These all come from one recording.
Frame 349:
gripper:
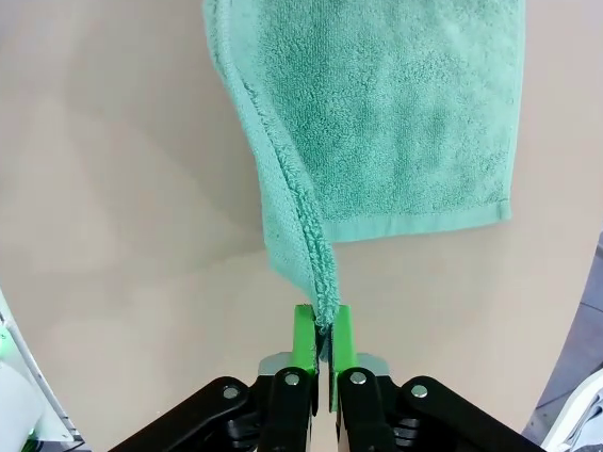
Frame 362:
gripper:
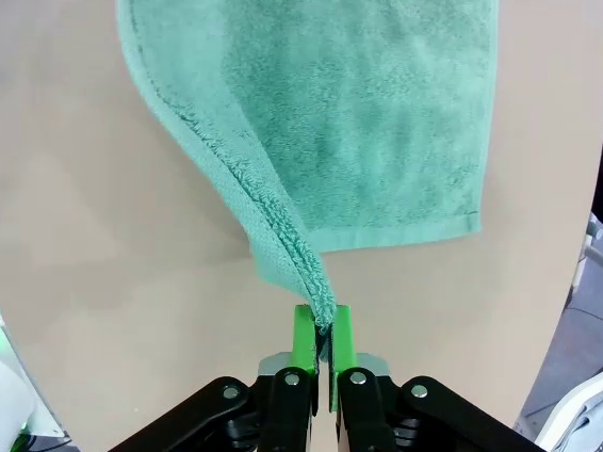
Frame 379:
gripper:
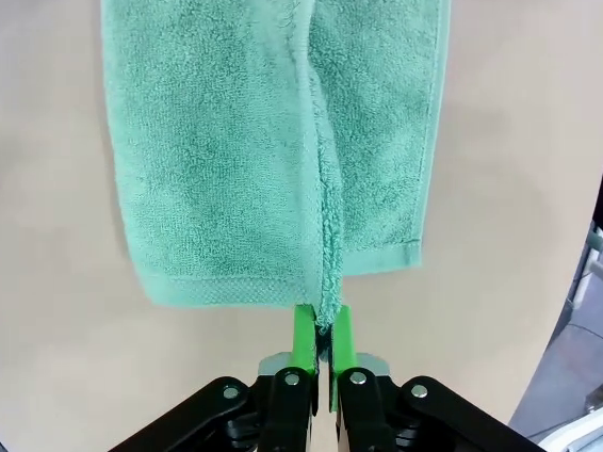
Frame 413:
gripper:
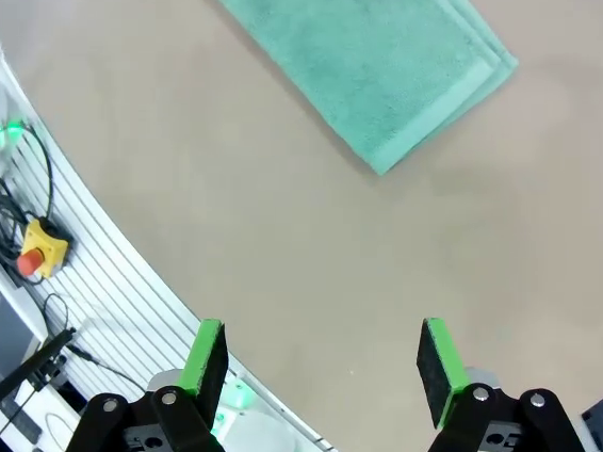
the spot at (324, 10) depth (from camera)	31cm
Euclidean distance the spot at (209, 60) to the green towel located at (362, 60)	15cm
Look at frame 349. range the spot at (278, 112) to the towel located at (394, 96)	8cm
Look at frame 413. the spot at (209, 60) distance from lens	35cm
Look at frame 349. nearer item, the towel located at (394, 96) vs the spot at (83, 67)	the spot at (83, 67)
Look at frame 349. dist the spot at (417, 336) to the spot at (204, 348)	19cm
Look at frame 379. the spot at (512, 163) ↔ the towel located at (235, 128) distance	18cm
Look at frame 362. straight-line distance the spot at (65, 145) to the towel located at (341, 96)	19cm
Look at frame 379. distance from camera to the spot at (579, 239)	26cm
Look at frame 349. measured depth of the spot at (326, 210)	26cm
